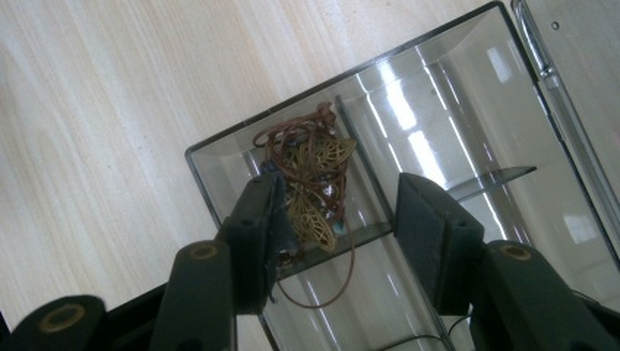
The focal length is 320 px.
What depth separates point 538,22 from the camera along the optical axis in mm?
146

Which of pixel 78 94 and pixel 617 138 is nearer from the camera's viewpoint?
pixel 617 138

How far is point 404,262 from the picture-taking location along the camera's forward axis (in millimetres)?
157

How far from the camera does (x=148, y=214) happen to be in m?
0.166

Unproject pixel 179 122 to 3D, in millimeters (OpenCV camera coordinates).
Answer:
(-67, -27, 162)

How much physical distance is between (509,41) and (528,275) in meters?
0.132

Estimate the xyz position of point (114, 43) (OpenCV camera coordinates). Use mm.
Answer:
(-101, -68, 163)

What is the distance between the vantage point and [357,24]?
154 mm

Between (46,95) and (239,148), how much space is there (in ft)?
0.376

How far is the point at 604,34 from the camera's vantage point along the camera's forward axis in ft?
0.472

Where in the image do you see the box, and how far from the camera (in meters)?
(437, 87), 0.152 meters

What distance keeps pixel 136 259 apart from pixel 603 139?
23.6 centimetres

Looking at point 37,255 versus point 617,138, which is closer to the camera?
point 617,138

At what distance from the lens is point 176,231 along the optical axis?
165 millimetres

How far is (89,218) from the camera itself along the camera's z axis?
0.169 m

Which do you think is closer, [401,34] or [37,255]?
[401,34]

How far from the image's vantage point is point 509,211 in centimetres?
15.2

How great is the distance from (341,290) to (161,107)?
13.1cm
